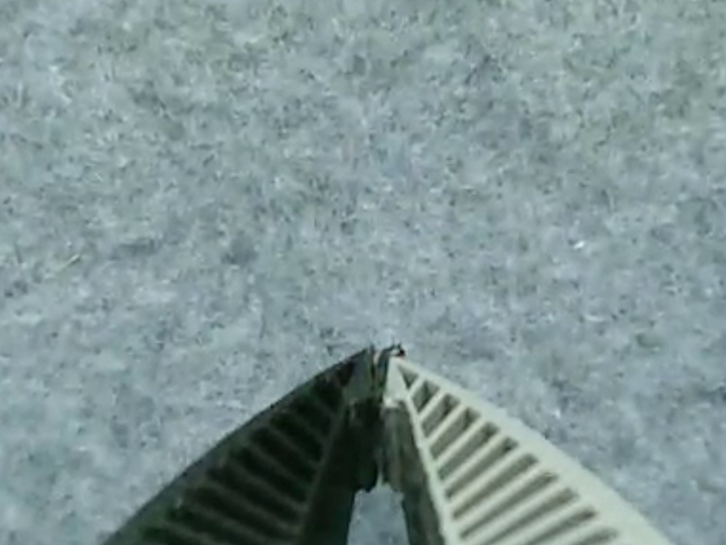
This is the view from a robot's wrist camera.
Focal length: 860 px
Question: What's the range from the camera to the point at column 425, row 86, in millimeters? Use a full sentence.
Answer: The point at column 425, row 86 lies at roughly 137 mm from the camera.

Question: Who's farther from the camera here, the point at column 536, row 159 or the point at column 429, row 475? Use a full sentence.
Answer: Ranking the point at column 536, row 159 and the point at column 429, row 475 by depth, the farther comes out as the point at column 536, row 159.

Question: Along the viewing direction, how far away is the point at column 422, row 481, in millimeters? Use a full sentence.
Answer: From the lens, the point at column 422, row 481 is about 105 mm away.

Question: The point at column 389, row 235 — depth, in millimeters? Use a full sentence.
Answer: Along the camera's viewing axis, the point at column 389, row 235 is 137 mm out.

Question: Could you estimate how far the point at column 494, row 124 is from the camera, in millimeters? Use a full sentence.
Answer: The point at column 494, row 124 has a depth from the camera of 134 mm.

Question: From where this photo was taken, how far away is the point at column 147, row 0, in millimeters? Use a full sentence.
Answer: The z-distance from the camera to the point at column 147, row 0 is 145 mm.

